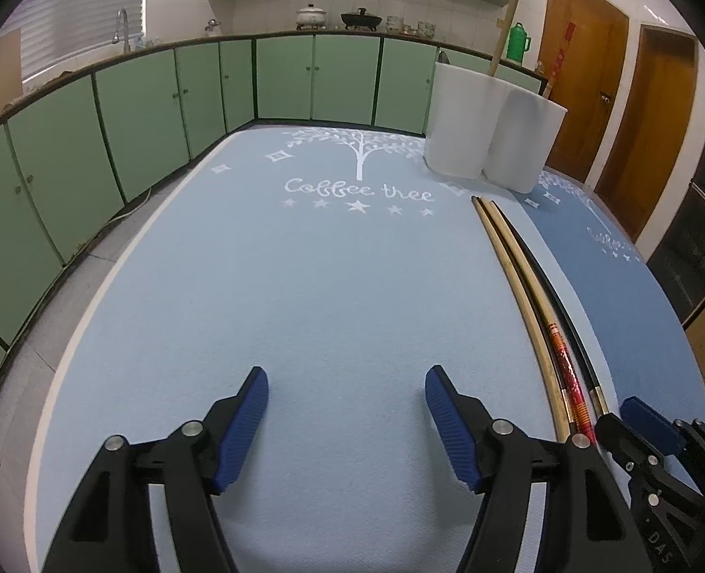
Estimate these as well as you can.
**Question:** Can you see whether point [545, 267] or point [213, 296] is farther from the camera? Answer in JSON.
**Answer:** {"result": "point [545, 267]"}

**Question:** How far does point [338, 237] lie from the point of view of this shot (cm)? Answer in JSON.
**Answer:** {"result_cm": 19.9}

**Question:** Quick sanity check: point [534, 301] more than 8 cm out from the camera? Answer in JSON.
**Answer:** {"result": true}

